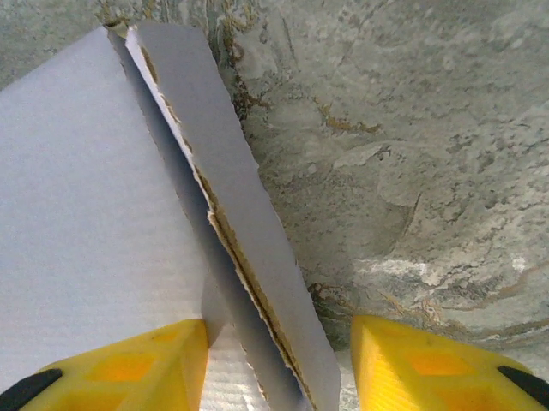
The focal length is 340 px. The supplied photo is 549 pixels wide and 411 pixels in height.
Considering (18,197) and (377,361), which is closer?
(377,361)

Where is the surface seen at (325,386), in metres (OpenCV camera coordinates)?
(0.016, 0.060, 0.109)

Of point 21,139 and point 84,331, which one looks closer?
point 21,139

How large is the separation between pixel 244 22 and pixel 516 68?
6.8cm

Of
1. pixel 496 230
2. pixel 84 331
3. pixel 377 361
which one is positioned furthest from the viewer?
pixel 84 331

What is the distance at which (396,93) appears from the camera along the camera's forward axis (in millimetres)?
86

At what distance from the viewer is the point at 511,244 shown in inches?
3.62

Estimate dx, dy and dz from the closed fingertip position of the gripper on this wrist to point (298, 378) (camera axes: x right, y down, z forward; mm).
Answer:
(6, 14, 2)

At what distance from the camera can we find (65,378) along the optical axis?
6.2 centimetres

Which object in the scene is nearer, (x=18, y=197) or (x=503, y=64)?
(x=503, y=64)

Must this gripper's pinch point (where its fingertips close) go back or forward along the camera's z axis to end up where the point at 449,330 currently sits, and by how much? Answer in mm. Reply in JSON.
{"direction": "forward", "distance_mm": 18}

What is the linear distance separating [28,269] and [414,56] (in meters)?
0.135

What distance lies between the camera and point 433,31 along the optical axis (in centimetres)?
7.7

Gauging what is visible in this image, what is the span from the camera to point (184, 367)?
0.235ft

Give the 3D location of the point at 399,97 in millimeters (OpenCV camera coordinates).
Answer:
(32, -28, 86)

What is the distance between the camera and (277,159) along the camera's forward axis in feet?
0.348

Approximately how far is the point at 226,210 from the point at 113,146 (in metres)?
0.030

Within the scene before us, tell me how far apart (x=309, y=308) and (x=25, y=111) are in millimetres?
102

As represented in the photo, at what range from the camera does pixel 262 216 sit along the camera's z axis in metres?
0.098

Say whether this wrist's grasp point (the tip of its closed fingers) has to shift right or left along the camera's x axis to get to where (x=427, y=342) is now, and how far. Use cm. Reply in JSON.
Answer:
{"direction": "right", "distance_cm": 3.2}

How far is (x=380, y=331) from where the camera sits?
0.260ft

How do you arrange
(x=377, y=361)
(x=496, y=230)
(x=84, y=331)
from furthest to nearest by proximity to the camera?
1. (x=84, y=331)
2. (x=496, y=230)
3. (x=377, y=361)

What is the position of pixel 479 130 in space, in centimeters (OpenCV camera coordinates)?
(5.1, -1.9, 8.3)

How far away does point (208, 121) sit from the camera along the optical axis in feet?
0.271

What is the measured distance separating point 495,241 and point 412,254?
2.3cm

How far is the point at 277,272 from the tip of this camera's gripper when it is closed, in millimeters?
16

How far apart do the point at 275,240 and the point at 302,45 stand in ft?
0.183
